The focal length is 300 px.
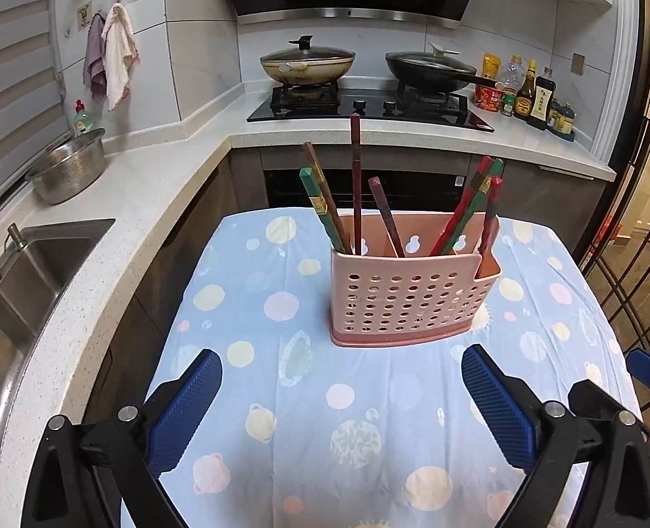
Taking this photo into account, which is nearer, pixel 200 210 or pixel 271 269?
pixel 271 269

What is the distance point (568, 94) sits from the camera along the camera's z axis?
808 mm

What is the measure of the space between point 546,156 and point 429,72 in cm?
44.8

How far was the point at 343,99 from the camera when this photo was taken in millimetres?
932

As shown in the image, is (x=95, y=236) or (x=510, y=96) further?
(x=510, y=96)

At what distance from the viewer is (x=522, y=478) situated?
0.203 meters

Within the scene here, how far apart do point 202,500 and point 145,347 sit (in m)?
0.290

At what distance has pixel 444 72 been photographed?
0.722 m

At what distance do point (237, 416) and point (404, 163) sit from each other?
727 mm

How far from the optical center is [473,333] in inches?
13.65

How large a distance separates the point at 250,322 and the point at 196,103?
75.3 cm

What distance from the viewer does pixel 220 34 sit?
803 millimetres

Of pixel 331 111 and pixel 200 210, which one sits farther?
pixel 331 111

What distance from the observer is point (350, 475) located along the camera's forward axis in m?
0.234

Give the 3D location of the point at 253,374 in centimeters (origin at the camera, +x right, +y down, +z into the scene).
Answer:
(-8.2, 12.4, 31.5)

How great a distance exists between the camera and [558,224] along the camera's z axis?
0.858m

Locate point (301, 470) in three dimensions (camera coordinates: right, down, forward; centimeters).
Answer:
(-2.5, 20.0, 23.9)

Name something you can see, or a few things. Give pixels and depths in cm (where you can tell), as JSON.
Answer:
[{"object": "steel colander bowl", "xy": [66, 170]}, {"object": "pink perforated utensil basket", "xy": [406, 296], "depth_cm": 28.3}, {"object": "L-shaped white counter", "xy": [168, 165], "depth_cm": 60.3}, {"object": "blue planet-print cloth", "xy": [338, 431], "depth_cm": 26.8}, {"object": "sink", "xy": [8, 296]}]
